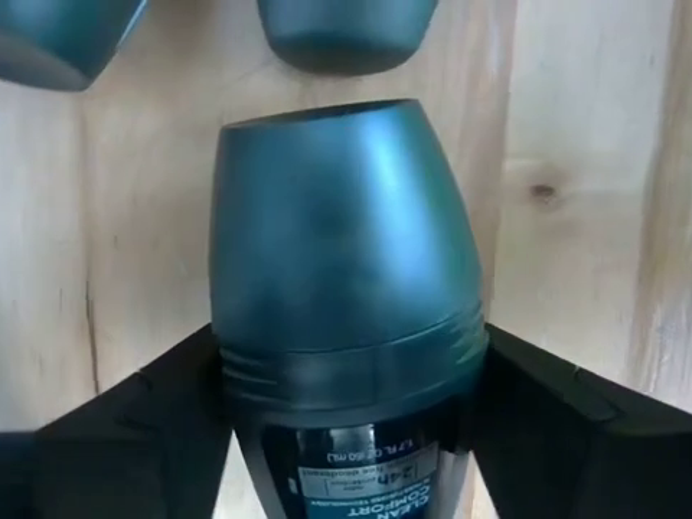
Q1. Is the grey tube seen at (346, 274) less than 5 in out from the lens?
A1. yes

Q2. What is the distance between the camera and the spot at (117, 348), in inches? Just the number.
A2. 4.1

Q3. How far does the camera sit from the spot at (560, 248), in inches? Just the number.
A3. 4.2

